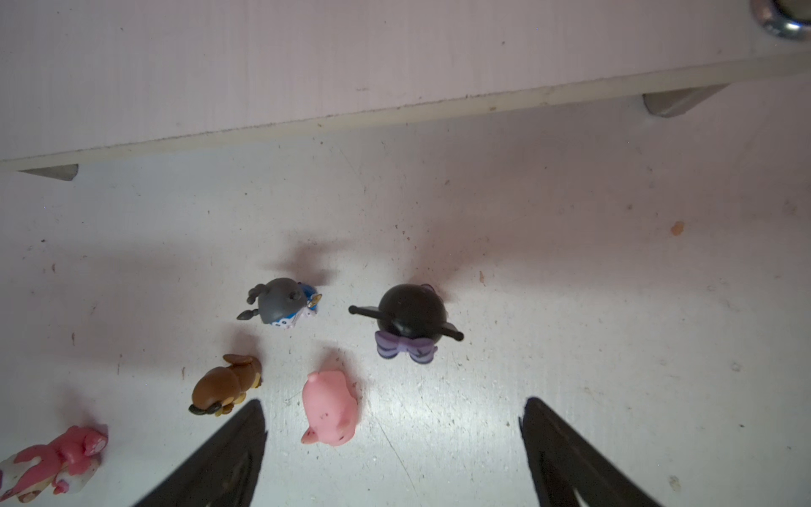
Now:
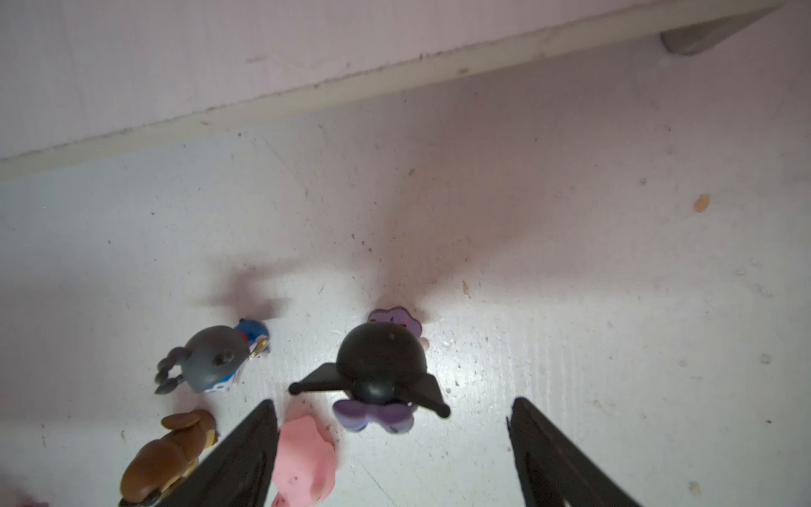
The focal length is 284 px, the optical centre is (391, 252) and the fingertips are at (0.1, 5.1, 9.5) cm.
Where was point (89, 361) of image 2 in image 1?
[170, 304]
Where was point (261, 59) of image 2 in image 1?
[366, 89]
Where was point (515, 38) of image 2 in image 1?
[526, 90]
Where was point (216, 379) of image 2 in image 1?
[282, 315]
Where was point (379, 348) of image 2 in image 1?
[413, 297]
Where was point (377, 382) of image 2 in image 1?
[410, 321]
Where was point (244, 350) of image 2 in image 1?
[304, 300]
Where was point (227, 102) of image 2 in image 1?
[340, 112]
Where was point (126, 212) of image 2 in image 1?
[226, 191]
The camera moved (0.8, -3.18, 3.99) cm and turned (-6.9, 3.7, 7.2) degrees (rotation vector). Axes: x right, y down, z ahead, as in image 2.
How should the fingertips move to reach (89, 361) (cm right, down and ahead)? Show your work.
Match in image 1: (170, 304)
Lens distortion: small
With the camera's turn undone = (170, 304) rotated by (6.9, -3.7, -7.2) degrees = (151, 300)
Shift in x = 151 − 89 = 62 px
Pixels from centre = 151 − 391 = -240 px
Depth = (focal length × move right − pixels from centre × move ahead) ÷ shift = (284 × 0.8 − (-240) × 3.99) ÷ 62 = (227.2 − (-957.6)) ÷ 62 = 1184.8 ÷ 62 = 19.1 cm
Right of the camera ≈ -20.3 cm
Down from the camera ≈ 6.8 cm
From the fingertips = (right, down, depth) − fingertips = (-20.3, 6.8, 19.1) − (0.1, 5.1, 9.5) = (-20.4, 1.7, 9.6) cm
Between the fingers? no
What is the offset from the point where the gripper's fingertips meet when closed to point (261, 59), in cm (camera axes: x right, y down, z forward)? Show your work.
Match in image 1: (366, 89)
Lens distortion: small
With the camera's turn undone = (366, 89) rotated by (6.9, -3.7, -7.2) degrees = (320, 44)
Shift in x = 320 − 261 = 59 px
Pixels from centre = 320 − 391 = -71 px
Depth = (focal length × move right − pixels from centre × move ahead) ÷ shift = (284 × 0.8 − (-71) × 3.99) ÷ 59 = (227.2 − (-283.29)) ÷ 59 = 510.49 ÷ 59 = 8.7 cm
Right of the camera ≈ -4.0 cm
Down from the camera ≈ -5.5 cm
From the fingertips = (right, down, depth) − fingertips = (-4.0, -5.5, 8.7) − (0.1, 5.1, 9.5) = (-4.1, -10.6, -0.8) cm
Between the fingers? no
